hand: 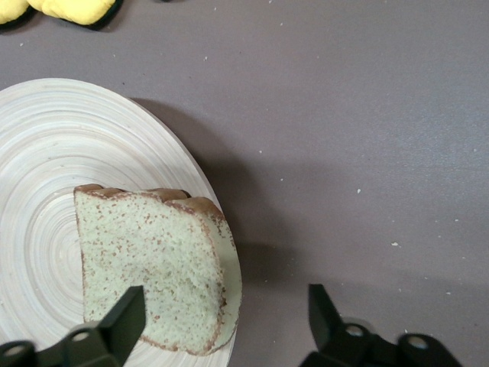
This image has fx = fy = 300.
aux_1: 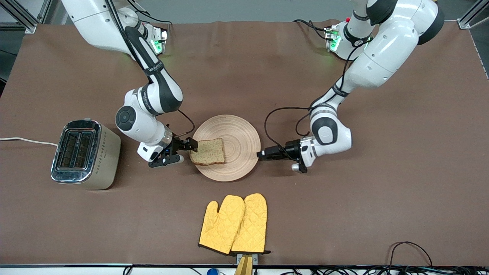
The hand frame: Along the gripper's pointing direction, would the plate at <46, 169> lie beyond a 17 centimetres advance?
No

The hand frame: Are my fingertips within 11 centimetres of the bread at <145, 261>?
Yes

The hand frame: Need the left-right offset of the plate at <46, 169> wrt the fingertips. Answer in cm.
left: 15.8

